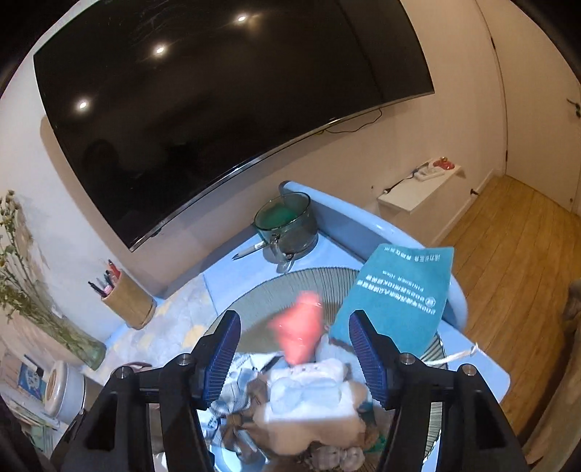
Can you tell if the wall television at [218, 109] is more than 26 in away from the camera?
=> no
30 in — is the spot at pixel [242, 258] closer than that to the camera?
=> yes
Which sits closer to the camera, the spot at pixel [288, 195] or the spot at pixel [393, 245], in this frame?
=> The spot at pixel [393, 245], it seems.
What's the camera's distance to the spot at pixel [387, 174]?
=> That's 27.5 in.
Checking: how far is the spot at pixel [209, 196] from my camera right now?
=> Roughly 18.4 in from the viewpoint.
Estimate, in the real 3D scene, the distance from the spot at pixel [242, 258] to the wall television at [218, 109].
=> I'd say 11.8 in.
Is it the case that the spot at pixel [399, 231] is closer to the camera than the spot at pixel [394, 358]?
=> no
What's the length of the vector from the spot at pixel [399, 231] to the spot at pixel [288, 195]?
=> approx 9.6 in
